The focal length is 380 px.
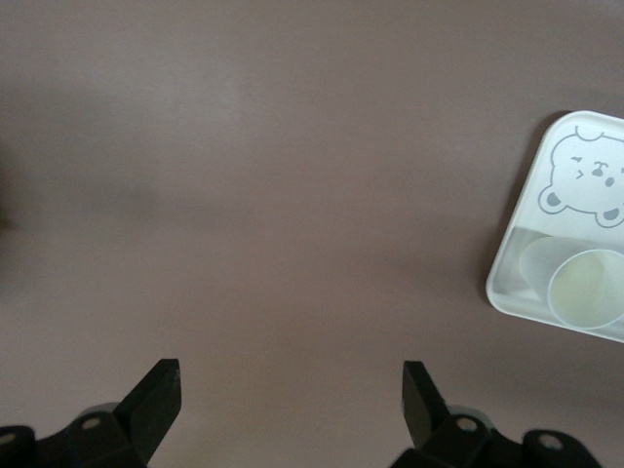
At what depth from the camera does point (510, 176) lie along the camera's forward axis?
0.392m

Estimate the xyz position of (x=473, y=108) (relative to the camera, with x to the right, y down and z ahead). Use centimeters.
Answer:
(15.9, -13.0, 37.8)

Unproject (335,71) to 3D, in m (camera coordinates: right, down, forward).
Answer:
(0.021, -0.167, 0.378)

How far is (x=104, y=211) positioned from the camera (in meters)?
0.435

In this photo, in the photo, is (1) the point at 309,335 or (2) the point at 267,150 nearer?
(2) the point at 267,150

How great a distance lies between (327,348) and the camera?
0.459m

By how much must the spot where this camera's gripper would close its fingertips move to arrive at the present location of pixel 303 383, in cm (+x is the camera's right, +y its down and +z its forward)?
(-0.4, 12.1, 31.0)

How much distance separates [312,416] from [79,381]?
31.3 centimetres

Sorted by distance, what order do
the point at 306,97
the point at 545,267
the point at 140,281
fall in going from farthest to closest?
the point at 140,281 → the point at 306,97 → the point at 545,267

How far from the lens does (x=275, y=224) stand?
424mm

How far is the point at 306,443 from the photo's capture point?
49.6 cm

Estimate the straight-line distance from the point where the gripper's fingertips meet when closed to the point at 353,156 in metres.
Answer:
0.282

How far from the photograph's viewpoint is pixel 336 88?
1.254ft

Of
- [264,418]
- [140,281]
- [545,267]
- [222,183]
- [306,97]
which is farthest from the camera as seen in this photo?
[264,418]

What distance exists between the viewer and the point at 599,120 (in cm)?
36.5

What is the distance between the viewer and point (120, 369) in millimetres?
489

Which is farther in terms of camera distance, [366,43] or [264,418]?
[264,418]

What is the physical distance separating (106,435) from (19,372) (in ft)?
1.770

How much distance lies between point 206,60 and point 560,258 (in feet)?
1.279

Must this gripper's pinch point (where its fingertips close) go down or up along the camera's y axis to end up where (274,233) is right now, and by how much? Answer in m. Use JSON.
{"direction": "up", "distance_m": 0.068}

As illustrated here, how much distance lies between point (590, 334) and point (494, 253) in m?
0.153

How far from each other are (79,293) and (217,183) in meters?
0.231

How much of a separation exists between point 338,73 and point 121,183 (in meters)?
0.268

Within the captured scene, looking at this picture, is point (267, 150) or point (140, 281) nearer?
point (267, 150)

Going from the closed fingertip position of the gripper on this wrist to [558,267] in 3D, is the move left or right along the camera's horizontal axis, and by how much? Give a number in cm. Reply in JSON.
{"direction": "right", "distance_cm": 22.3}

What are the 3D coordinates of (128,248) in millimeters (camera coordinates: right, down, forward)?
(-221, 12, 444)

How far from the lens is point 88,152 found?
41.8 centimetres
